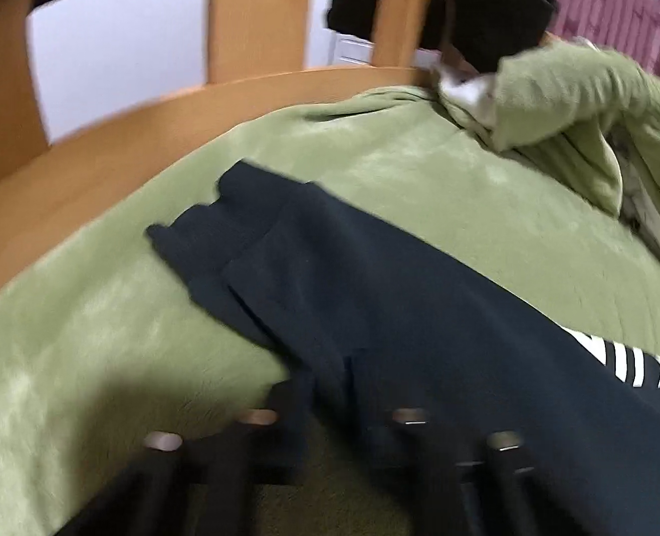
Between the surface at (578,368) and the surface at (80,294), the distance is 25.7 centimetres.
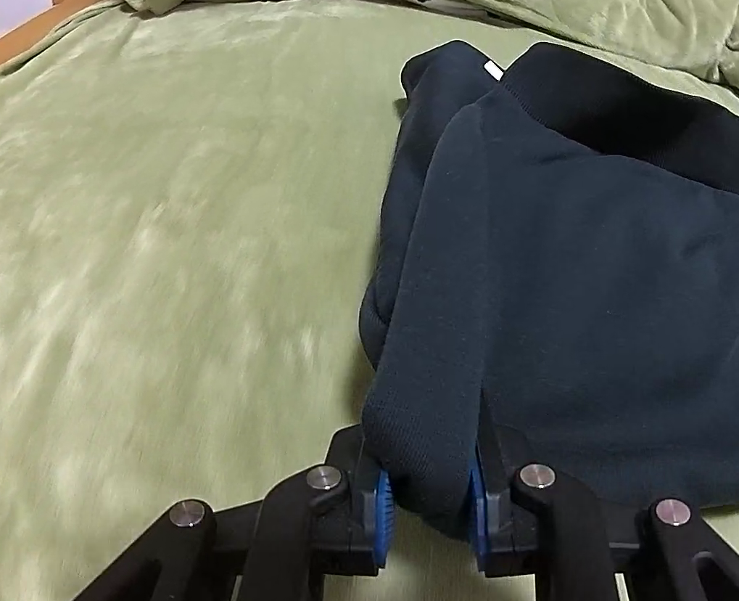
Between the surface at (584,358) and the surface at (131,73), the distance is 43.6 centimetres.
